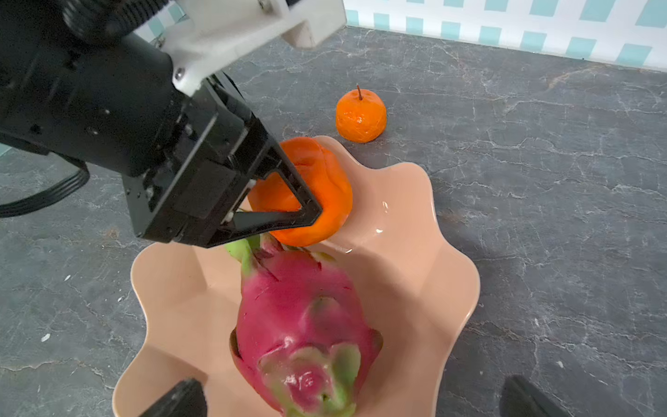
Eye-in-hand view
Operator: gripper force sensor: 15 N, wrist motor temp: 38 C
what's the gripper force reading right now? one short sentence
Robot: The gripper force sensor reads 15 N.
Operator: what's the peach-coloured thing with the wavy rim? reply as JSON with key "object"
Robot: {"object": "bowl"}
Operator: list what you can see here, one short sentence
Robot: I can see a dragon fruit in a wavy bowl, two round orange fruits, a black and white gripper and a grey tabletop.
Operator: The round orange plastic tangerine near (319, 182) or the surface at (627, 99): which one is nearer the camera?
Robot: the round orange plastic tangerine near (319, 182)
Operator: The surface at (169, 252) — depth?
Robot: 268 mm
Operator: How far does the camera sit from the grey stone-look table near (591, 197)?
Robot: 279 mm
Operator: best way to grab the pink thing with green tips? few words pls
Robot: Gently, around its middle
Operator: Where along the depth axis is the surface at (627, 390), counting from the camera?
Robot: 197 mm
